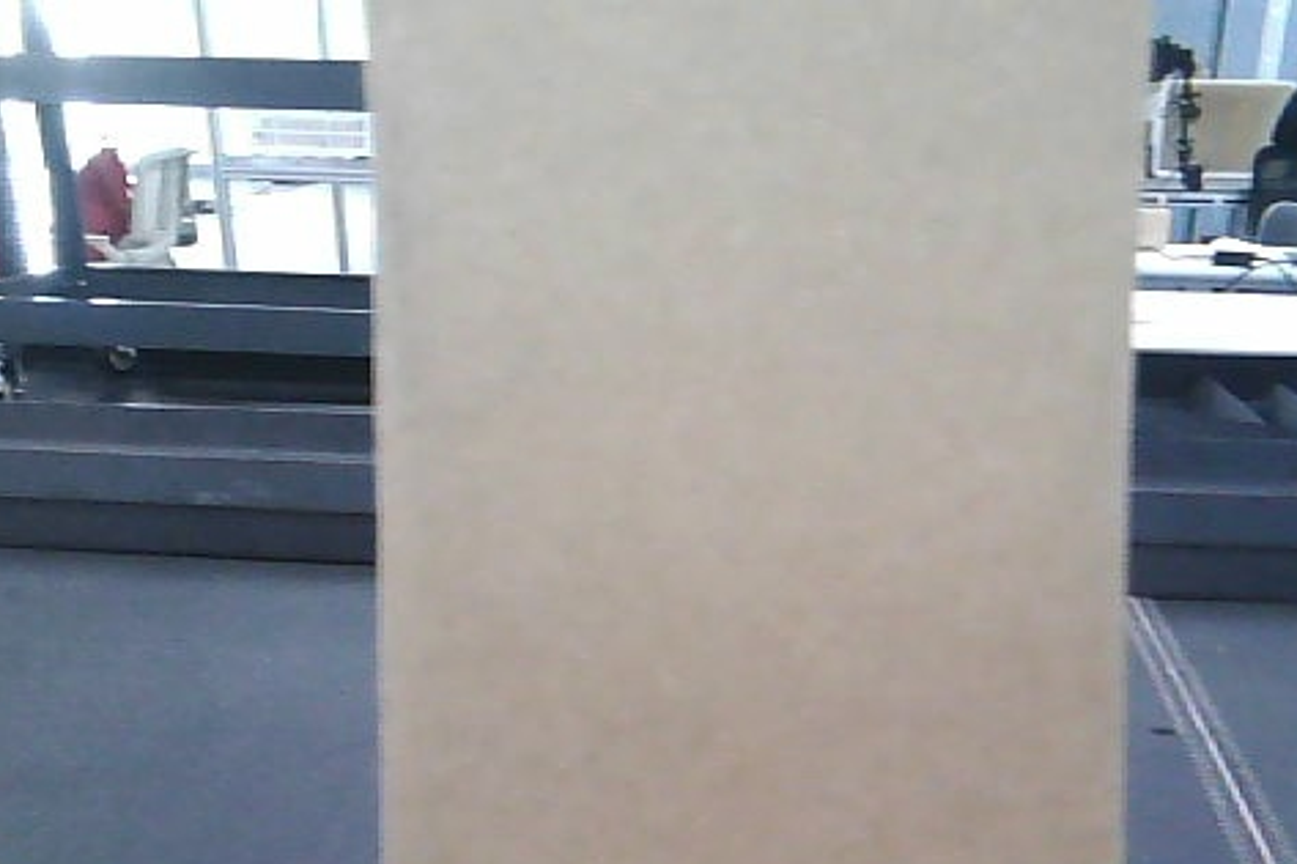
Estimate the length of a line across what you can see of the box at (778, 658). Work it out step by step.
Actual size ≈ 5.0 cm
Edges: (379, 658), (1125, 658)
Size in the image = 1125 − 379 = 746 px
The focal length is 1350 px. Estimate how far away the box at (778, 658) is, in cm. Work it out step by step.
Distance from the camera = focal length × actual size ÷ size in the image = 1350 × 5.0 ÷ 746 = 9.0 cm
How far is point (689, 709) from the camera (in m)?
0.090
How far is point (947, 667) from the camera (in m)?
0.090
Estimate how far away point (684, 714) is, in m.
0.090
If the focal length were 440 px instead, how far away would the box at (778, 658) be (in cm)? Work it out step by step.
Distance from the camera = focal length × actual size ÷ size in the image = 440 × 5.0 ÷ 746 = 2.9 cm
